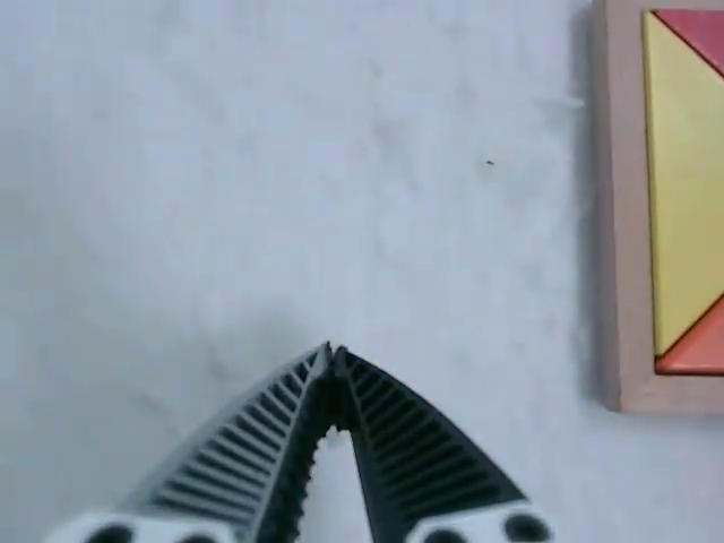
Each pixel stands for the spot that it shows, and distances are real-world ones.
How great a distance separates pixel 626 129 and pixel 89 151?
14.3cm

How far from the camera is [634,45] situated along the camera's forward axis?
0.441ft

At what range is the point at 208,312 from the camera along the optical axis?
134 mm

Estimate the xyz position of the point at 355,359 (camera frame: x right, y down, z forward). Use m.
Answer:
(-0.001, 0.019, 0.113)

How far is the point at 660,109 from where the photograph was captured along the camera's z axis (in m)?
0.131

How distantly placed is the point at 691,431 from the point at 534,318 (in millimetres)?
45

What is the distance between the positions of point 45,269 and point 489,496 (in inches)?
4.87

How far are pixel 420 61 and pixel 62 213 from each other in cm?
10.7

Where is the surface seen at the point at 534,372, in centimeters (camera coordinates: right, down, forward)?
(4.3, 2.5, 12.9)

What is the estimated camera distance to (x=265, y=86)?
144 mm

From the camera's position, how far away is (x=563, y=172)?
0.137 meters

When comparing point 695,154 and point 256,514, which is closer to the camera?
point 256,514

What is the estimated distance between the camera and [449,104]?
5.57 inches

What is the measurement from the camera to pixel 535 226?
0.135 m

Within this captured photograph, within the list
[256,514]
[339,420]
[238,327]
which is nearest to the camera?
[256,514]

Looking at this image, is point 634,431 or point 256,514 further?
point 634,431

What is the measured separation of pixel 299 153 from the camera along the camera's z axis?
14.0cm

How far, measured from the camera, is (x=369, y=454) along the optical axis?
0.091 m

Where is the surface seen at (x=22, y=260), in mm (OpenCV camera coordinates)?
(-91, -3, 137)

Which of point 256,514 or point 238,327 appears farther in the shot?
point 238,327

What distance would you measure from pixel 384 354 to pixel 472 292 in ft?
0.092

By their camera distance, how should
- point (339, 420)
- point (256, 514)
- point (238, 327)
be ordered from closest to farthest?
point (256, 514) → point (339, 420) → point (238, 327)

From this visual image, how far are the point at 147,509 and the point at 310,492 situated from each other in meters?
0.054
